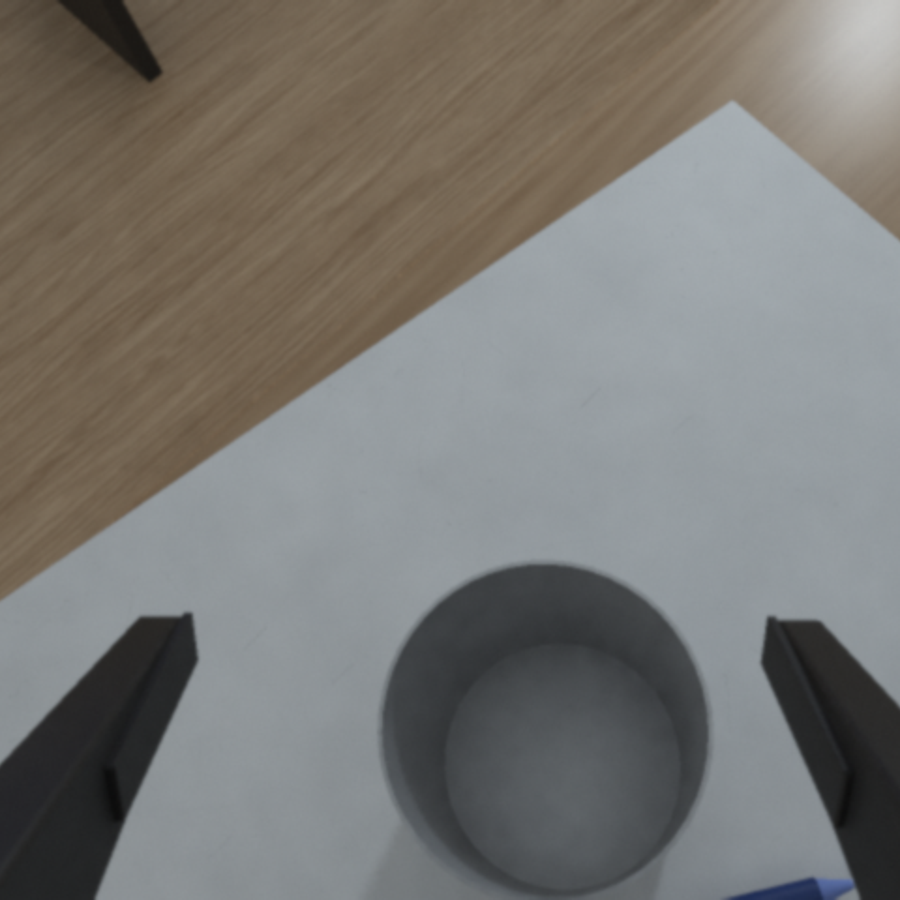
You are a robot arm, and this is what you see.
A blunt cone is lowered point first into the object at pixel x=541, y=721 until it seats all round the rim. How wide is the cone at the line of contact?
8.2 cm
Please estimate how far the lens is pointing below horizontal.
65 deg
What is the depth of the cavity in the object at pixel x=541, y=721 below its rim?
9.5 cm
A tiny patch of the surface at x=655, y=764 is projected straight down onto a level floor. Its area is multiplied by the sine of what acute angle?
90 deg
